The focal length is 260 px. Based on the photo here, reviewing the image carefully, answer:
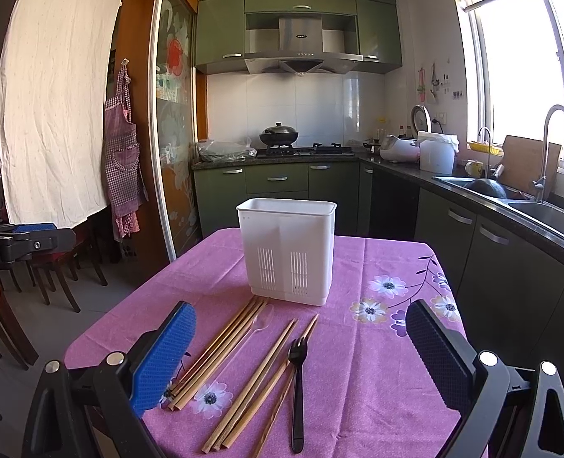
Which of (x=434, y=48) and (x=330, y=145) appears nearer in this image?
(x=434, y=48)

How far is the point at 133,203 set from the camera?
1.315m

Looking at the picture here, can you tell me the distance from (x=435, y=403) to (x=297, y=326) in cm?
22.1

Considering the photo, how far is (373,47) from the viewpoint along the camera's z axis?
1665 mm

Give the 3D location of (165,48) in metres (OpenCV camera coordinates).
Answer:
(-0.766, -1.160, 1.230)

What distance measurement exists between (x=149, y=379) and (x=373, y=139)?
2.317 m

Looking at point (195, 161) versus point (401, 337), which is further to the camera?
point (195, 161)

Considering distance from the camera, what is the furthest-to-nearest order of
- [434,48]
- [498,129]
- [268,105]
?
1. [268,105]
2. [434,48]
3. [498,129]

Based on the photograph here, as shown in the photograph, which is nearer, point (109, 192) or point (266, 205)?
point (266, 205)

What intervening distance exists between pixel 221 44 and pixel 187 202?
131.7cm

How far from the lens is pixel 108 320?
1.185 ft

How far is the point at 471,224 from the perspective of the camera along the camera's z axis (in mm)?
692

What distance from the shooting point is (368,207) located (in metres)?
1.776

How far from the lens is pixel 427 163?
1.207 m

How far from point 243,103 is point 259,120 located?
8.98 inches

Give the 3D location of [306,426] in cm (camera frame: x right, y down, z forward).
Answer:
(2.2, 20.2, 20.6)

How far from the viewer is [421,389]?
0.223m

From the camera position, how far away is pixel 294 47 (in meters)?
1.743

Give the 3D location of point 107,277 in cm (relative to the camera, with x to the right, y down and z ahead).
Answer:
(-152.0, 41.0, 183.5)

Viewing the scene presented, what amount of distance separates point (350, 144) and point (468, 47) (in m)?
1.470

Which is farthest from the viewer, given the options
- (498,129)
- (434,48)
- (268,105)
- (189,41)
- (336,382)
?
(268,105)

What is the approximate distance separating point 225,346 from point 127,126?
4.469 ft

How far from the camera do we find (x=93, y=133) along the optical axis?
105.1 cm
